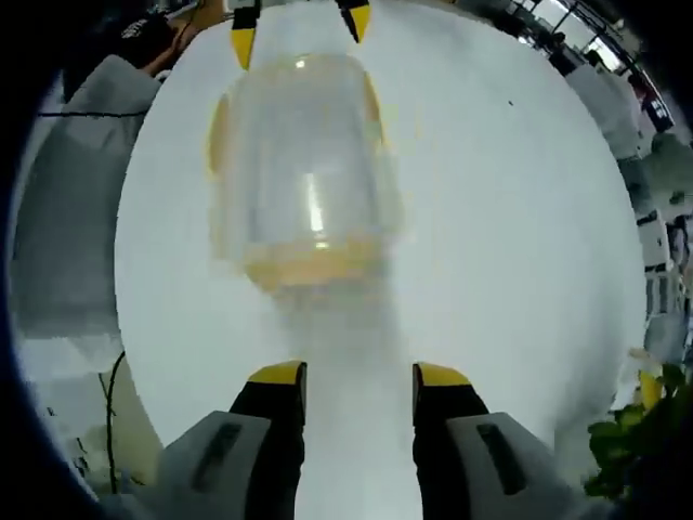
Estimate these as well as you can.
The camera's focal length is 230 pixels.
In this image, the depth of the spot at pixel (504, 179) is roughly 8.2 in.
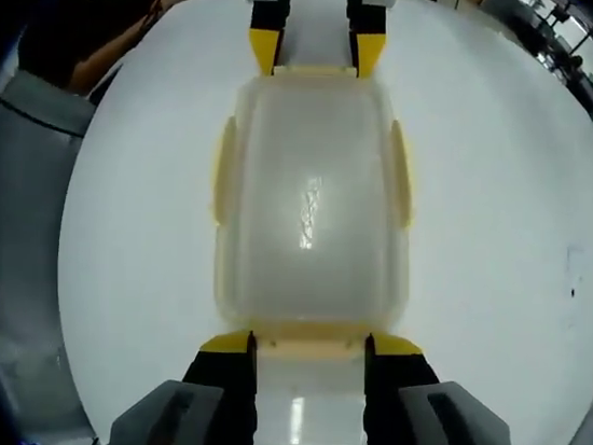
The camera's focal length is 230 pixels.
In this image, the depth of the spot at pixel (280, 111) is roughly 5.8 in.
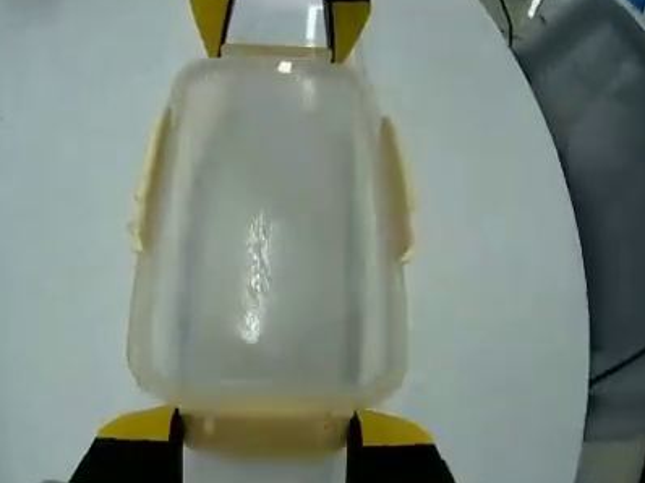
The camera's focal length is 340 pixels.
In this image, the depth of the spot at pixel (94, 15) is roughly 11.8 in.
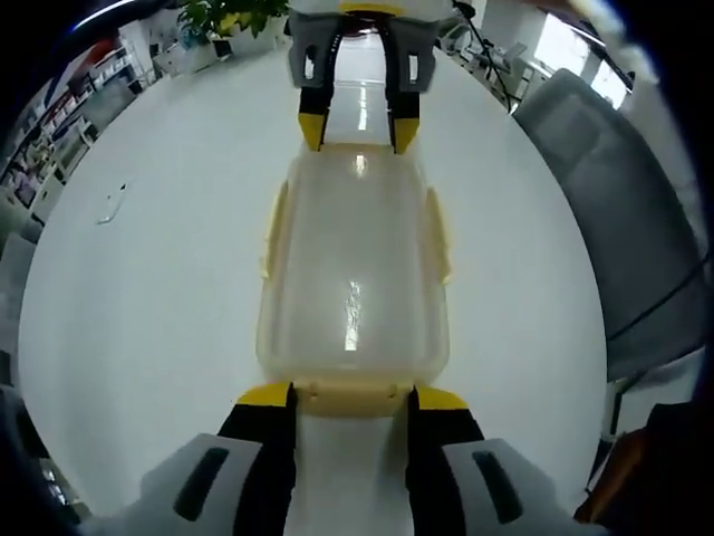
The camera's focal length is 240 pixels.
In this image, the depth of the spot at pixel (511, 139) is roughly 9.1 in.
